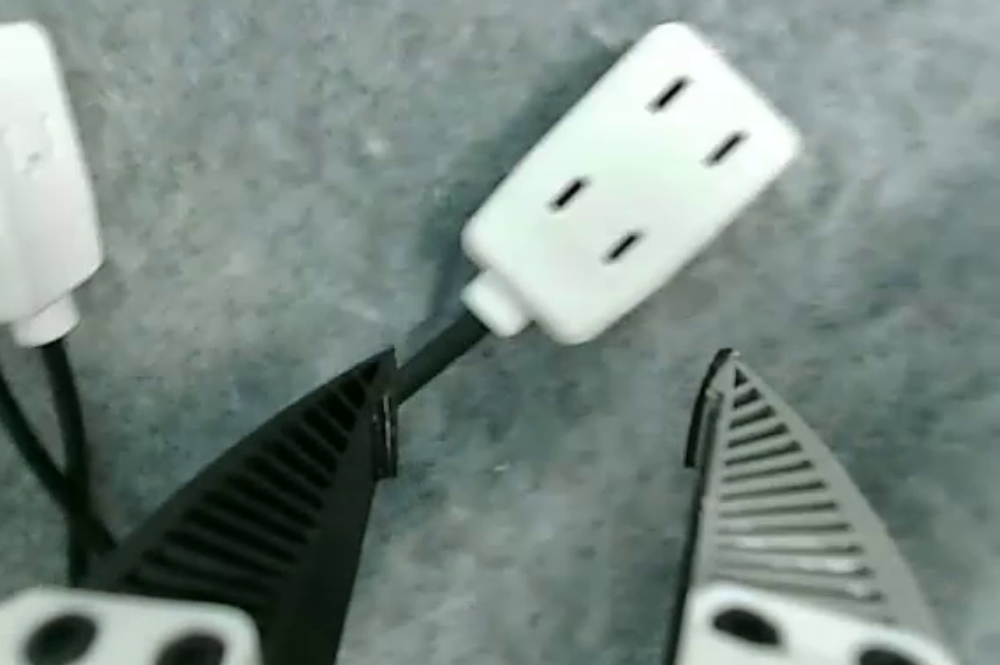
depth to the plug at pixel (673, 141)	4.7 inches
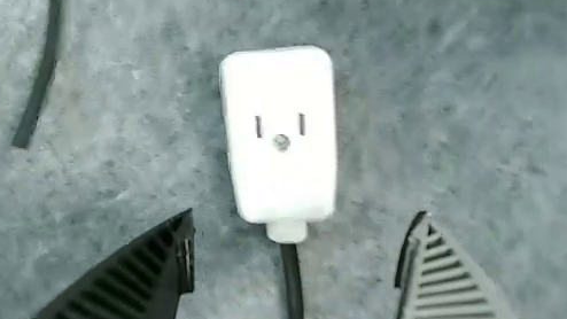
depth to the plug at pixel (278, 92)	5.7 inches
